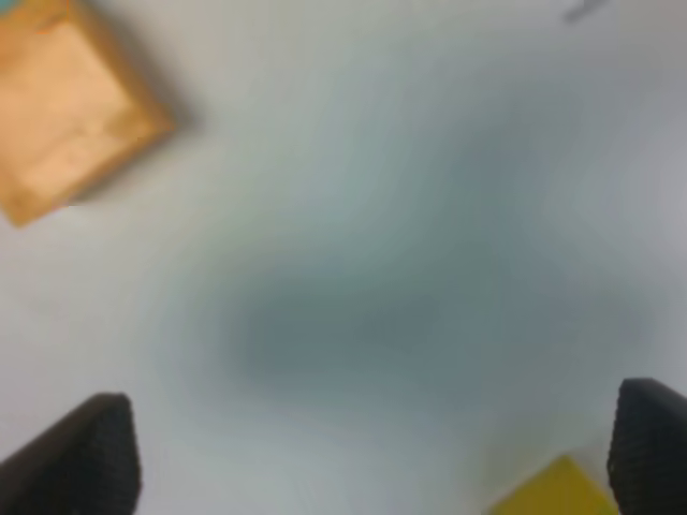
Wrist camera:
Relative to the gripper, the orange cube at (77, 112) is on the left.
In the wrist camera frame, the gripper points at the orange cube at (77, 112) by going up.
Measured along the approach axis, the fingertips are short of the orange cube at (77, 112) by 2.6 inches.
